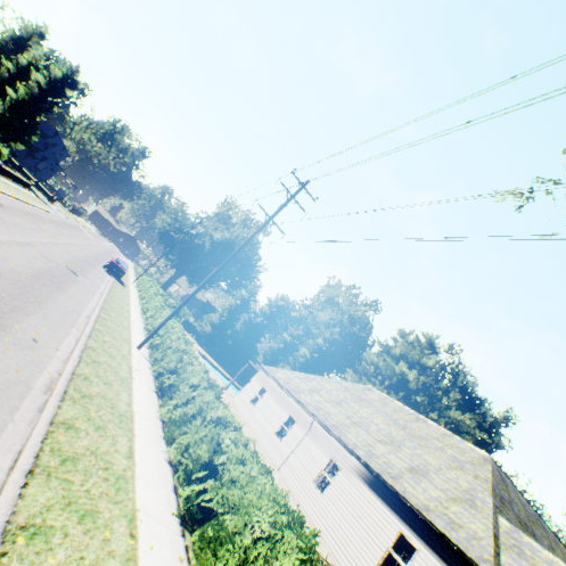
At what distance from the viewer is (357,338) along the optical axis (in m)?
70.2

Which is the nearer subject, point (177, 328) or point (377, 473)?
point (377, 473)

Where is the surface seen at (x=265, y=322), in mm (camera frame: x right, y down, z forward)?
(-2423, 5771, 53503)

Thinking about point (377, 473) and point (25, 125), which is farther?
point (25, 125)

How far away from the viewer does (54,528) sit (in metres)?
4.64

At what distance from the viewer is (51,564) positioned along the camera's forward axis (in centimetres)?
421

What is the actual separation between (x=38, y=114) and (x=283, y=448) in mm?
53389

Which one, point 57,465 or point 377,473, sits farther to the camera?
point 377,473

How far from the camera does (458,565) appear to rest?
464 inches

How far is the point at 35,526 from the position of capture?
4452mm

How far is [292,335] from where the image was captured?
57.4m

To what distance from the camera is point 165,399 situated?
1194cm

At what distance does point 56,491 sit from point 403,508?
13.2 m

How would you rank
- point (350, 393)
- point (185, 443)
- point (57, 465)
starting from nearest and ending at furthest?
point (57, 465)
point (185, 443)
point (350, 393)

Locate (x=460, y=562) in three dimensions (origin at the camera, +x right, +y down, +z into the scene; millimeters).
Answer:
(5642, 8820, 11814)

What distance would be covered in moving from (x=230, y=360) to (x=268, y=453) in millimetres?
33249

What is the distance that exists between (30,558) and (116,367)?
333 inches

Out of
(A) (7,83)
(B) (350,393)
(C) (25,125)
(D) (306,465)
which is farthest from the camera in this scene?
(A) (7,83)

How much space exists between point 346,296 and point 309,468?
49.4m

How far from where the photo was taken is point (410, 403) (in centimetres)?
5040

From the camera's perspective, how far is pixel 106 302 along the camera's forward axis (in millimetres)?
20382

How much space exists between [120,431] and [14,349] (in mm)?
2845

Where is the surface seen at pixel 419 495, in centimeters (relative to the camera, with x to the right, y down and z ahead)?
(532, 824, 1438)
